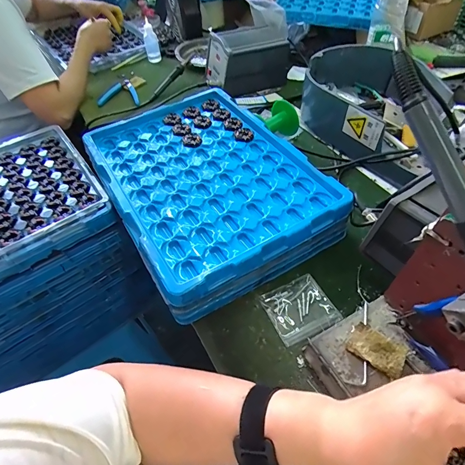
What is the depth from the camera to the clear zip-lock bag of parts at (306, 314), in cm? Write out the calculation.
Opposite edges: (273, 326), (326, 296)
Real size parallel to the image plane ≈ 7.6 cm
Size in the image = √((326 − 273)² + (326 − 296)²) = 61 px
Focal length ≈ 330 px
Distance = focal length × real size ÷ size in the image = 330 × 7.6 ÷ 61 = 41.1 cm
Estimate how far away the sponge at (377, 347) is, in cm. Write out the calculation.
Opposite edges: (351, 331), (404, 366)
Real size parallel to the image plane ≈ 6.2 cm
Size in the image = √((404 − 351)² + (366 − 331)²) = 64 px
Distance = focal length × real size ÷ size in the image = 330 × 6.2 ÷ 64 = 32.0 cm
